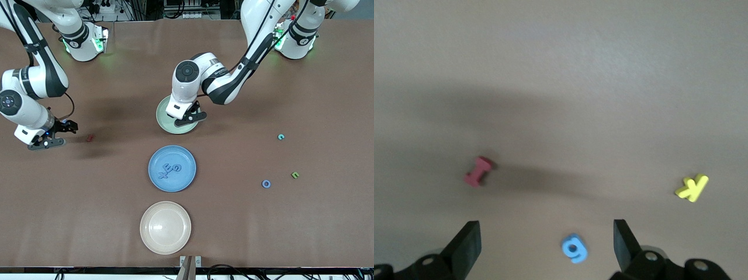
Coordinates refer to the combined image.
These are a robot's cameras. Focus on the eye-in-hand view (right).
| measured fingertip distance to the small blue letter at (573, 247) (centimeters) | 12.6 |
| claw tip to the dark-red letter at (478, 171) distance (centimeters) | 10.6 |
